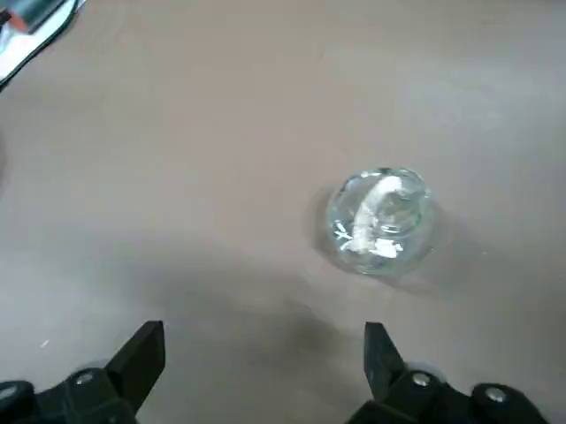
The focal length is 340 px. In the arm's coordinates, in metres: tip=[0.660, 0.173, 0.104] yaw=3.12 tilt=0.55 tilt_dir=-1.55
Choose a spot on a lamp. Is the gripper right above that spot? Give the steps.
Lamp: at (381, 221)
Where the gripper would land: (279, 343)
Gap right in the picture ≈ 0.066 m
Gap up in the picture ≈ 0.067 m
Picture right, in the arm's axes = (cos(yaw), sin(yaw)) = (cos(3.12), sin(3.12)) = (-1.000, 0.022)
Picture up, in the arm's axes = (-sin(yaw), cos(yaw)) = (-0.022, -1.000)
Move = gap right · picture right + gap up · picture up = 0.066 · (-1.000, 0.022) + 0.067 · (-0.022, -1.000) = (-0.067, -0.066) m
Goal = tip + move = (0.660, 0.173) + (-0.067, -0.066) = (0.593, 0.107) m
Length of the move = √((-0.067)² + (-0.066)²) = 0.094 m
Lined up (within 0.02 m)? 0.094 ≥ 0.02, so no
